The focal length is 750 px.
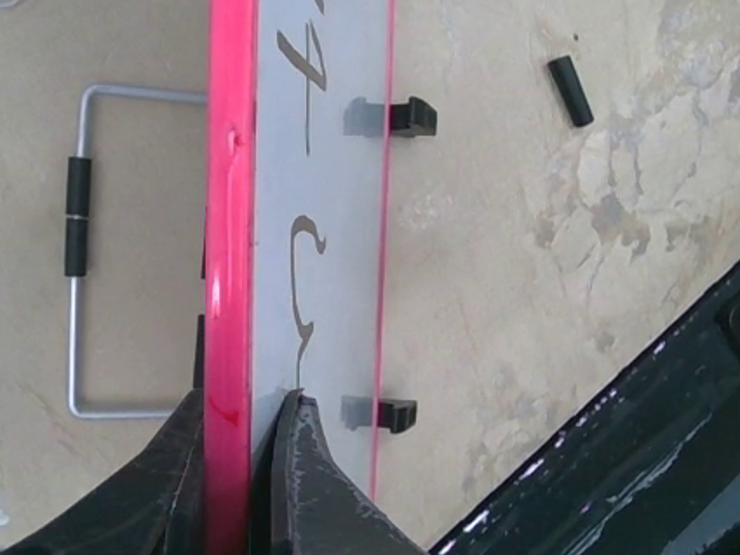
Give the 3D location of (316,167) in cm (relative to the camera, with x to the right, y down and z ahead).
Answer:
(-1.2, -2.3, 15.9)

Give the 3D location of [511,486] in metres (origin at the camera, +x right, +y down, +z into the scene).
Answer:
(0.080, 0.122, 0.445)

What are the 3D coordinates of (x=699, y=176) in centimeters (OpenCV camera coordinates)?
(20.2, -6.2, 48.7)

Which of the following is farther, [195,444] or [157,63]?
[157,63]

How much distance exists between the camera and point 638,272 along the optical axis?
1.553ft

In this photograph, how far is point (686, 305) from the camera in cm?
49.2

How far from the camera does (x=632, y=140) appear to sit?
462 mm

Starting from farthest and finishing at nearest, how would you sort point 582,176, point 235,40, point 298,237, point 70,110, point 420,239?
point 582,176 > point 420,239 > point 70,110 > point 298,237 > point 235,40

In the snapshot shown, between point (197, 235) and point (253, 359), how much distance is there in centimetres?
26.0

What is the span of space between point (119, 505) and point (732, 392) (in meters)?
0.499

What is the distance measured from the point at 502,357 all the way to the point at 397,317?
7.3cm

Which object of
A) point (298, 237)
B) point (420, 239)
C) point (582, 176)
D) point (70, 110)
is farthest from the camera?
point (582, 176)

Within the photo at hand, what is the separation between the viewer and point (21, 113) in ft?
1.033

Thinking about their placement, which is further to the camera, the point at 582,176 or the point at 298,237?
the point at 582,176

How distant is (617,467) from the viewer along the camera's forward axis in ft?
1.553

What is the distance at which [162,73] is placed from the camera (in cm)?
34.0

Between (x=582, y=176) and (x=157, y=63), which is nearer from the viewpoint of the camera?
(x=157, y=63)

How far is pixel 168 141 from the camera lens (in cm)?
34.4

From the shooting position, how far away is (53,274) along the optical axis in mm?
326

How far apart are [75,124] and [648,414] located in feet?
1.227

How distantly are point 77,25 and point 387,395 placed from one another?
24.0cm

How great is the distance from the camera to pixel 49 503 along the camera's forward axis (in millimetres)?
334

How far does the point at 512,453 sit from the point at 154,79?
0.287 meters
